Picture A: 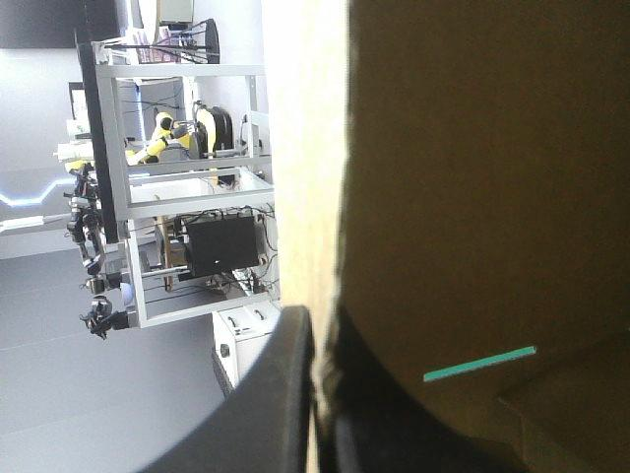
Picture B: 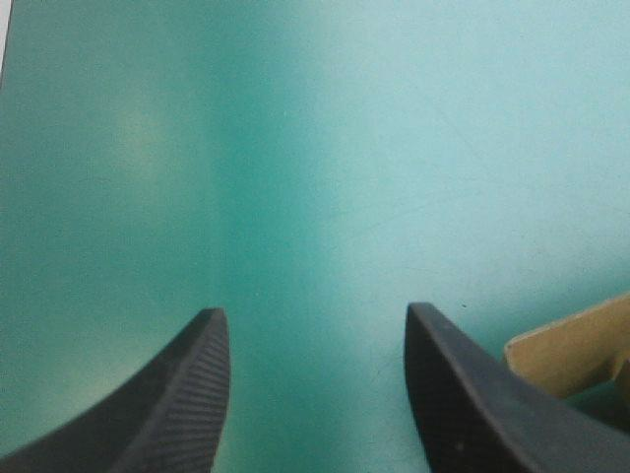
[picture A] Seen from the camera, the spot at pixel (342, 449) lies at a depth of 6 cm.
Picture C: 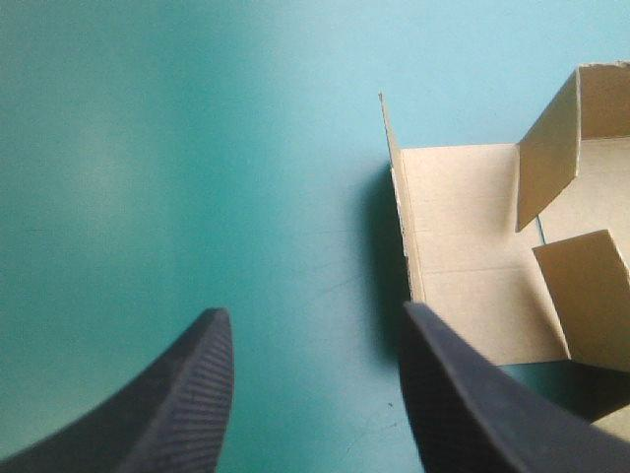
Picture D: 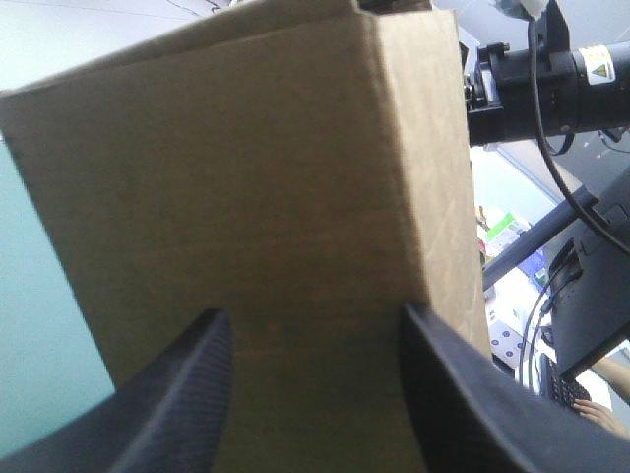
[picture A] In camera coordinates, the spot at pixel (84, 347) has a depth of 276 cm.
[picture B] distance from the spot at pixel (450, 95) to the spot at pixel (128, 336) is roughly 34 cm
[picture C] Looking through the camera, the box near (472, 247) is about 38 cm away.
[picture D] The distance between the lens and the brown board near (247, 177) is 11 cm.
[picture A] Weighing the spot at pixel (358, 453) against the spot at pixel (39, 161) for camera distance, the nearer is the spot at pixel (358, 453).
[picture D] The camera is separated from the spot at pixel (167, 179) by 12 cm.
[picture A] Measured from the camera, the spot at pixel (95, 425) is 224 cm away.
